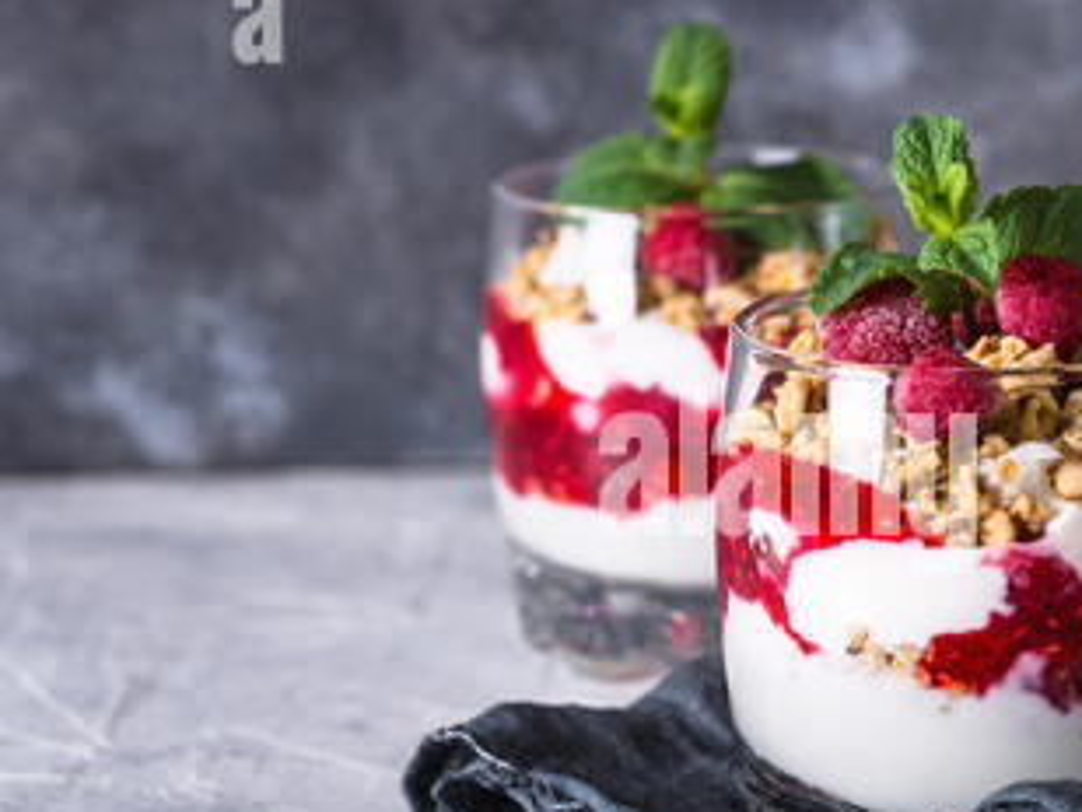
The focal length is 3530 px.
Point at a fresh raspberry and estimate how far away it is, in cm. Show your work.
Position in the image: (884, 327)
Edge pixels: (821, 330), (947, 323)
Size in pixels = sqrt((947 - 821)^2 + (330 - 323)^2) = 126 px
Physical size ≈ 2.2 cm
Distance = focal length * physical size / size in pixels = 3530 * 2.2 / 126 = 61.6 cm
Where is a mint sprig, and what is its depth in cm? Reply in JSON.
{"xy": [968, 225], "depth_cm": 61.4}
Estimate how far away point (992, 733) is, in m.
0.600
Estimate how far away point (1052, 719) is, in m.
0.600
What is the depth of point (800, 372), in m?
0.603
